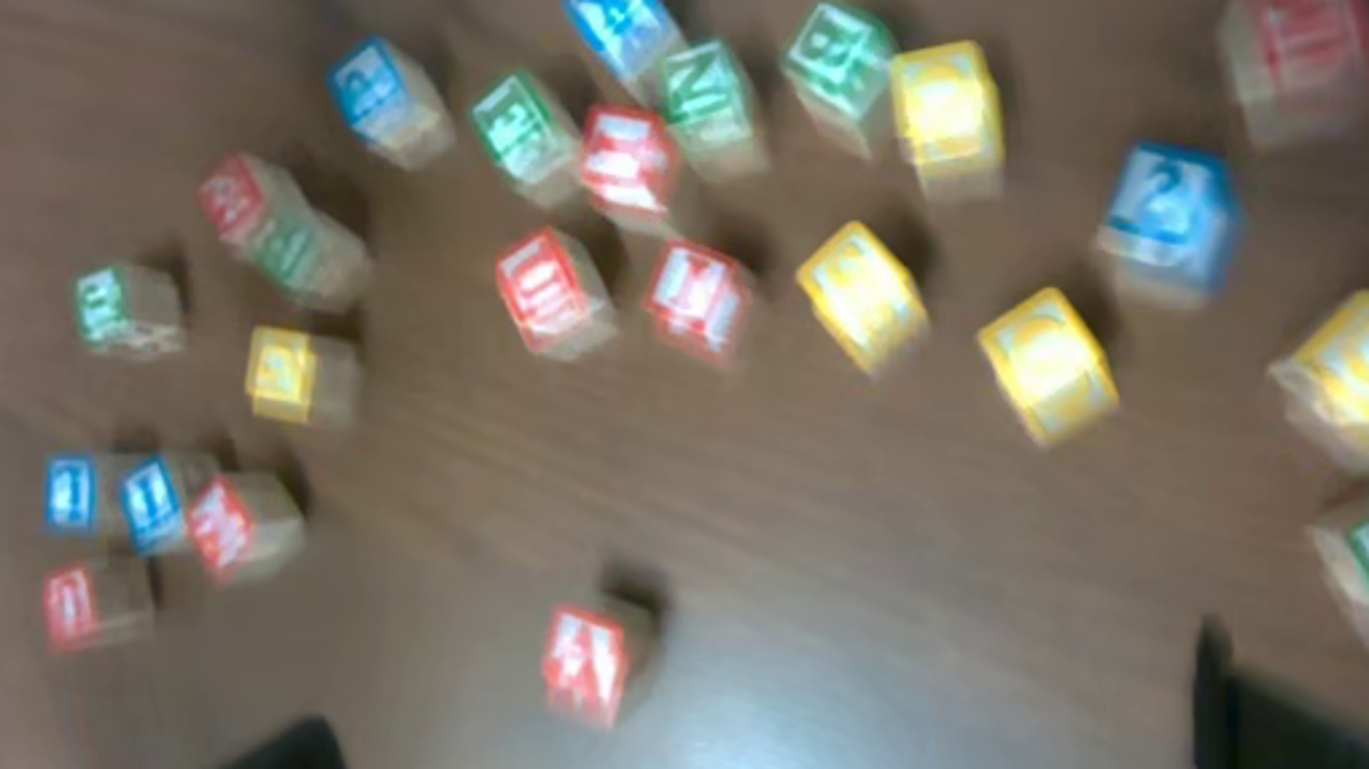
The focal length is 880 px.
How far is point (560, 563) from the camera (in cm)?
36.9
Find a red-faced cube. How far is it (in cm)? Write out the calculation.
Pixel: (695, 302)
Edges: (683, 344), (715, 250)
Size in the image = √((715 − 683)² + (344 − 250)²) = 99 px
True size ≈ 3.7 cm
Distance = focal length × true size / size in the image = 880 × 3.7 / 99 = 32.9 cm
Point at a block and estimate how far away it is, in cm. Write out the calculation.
Pixel: (856, 286)
Edges: (826, 328), (900, 265)
Size in the image = √((900 − 826)² + (328 − 265)²) = 97 px
True size ≈ 3.3 cm
Distance = focal length × true size / size in the image = 880 × 3.3 / 97 = 29.9 cm
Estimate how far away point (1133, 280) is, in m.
0.309
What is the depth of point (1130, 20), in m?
0.311
